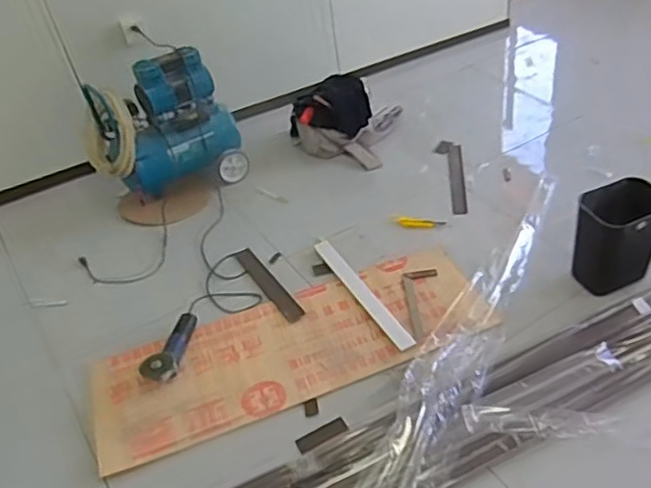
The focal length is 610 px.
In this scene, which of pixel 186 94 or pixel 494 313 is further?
pixel 186 94

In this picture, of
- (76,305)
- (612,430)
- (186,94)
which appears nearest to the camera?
(612,430)

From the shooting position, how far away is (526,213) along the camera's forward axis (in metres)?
2.348

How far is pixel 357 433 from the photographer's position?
1664 mm

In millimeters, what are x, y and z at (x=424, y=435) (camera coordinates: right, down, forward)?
(266, 513, 1599)

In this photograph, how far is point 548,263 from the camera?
2307 millimetres

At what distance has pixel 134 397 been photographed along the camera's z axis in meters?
1.925

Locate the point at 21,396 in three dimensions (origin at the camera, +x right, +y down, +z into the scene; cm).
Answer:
(-93.5, 48.2, 205.9)

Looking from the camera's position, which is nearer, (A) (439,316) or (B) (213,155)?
(A) (439,316)

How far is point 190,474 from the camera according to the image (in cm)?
171.6

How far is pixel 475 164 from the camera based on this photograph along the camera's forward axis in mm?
2813

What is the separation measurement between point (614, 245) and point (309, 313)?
1047mm

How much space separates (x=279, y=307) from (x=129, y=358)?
19.90 inches

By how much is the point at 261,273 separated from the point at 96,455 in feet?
2.735

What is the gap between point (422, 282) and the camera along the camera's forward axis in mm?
2172

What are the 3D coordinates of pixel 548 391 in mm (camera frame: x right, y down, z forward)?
(640, 424, 1669)

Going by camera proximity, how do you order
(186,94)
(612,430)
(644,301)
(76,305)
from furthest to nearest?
(186,94)
(76,305)
(644,301)
(612,430)

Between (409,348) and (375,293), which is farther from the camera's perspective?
(375,293)

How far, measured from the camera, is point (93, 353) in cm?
218.2

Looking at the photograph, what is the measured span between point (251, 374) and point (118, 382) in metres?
0.400

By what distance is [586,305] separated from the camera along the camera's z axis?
2085 mm

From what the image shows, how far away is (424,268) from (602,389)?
81.1cm

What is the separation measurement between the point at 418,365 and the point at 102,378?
997 mm
